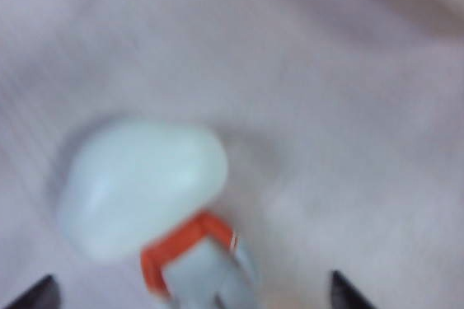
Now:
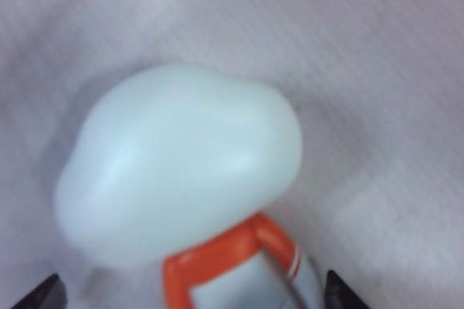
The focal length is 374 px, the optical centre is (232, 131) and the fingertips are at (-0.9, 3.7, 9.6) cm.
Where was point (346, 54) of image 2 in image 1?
[260, 98]
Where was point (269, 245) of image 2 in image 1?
[213, 231]
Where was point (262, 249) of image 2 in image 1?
[208, 235]
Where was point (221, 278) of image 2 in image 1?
[181, 257]
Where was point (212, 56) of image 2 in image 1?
[163, 106]
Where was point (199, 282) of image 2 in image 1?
[166, 261]
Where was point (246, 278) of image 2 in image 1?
[198, 256]
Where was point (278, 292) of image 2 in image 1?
[222, 263]
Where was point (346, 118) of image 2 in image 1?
[264, 142]
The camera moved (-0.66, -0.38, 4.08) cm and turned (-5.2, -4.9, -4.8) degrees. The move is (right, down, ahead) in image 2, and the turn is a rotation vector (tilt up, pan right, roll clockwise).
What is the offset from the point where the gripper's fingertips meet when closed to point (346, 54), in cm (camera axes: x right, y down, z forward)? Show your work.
Same point in image 1: (260, 98)
Lens distortion: small
Corrected for the turn = (260, 98) rotated by (5.2, 4.9, 4.8) degrees = (297, 67)
Parallax in x = 297 - 346 = -49 px
Pixels from centre = 297 - 232 = 65 px
Depth = (focal length × move right - pixels from centre × move ahead) / parallax = (374 × (-0.66) - 65 × 4.08) / (-49) = (-246.84 - 265.2) / (-49) = -512.04 / (-49) = 10.4 cm
Right of the camera = (x - centre x) × depth / focal length = (346 - 232) × 10.4 / 374 = 3.2 cm
Down from the camera = (y - centre y) × depth / focal length = (54 - 131) × 10.4 / 374 = -2.1 cm
Offset = (right, down, depth) - fingertips = (3.2, -2.1, 10.4) - (-0.9, 3.7, 9.6) = (4.1, -5.8, 0.8) cm
Between the fingers? no
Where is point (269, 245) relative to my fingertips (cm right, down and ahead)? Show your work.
Same point in image 1: (213, 231)
Lens distortion: small
Corrected for the turn = (213, 231) rotated by (5.2, 4.9, 4.8) degrees = (238, 195)
Parallax in y = 195 - 245 = -50 px
Pixels from centre = 195 - 131 = 64 px
Depth = (focal length × move down - pixels from centre × move ahead) / parallax = (374 × (-0.38) - 64 × 4.08) / (-50) = (-142.12 - 261.12) / (-50) = -403.24 / (-50) = 8.1 cm
Right of the camera = (x - centre x) × depth / focal length = (269 - 232) × 8.1 / 374 = 0.8 cm
Down from the camera = (y - centre y) × depth / focal length = (245 - 131) × 8.1 / 374 = 2.5 cm
Offset = (right, down, depth) - fingertips = (0.8, 2.5, 8.1) - (-0.9, 3.7, 9.6) = (1.7, -1.2, -1.5) cm
Between the fingers? no
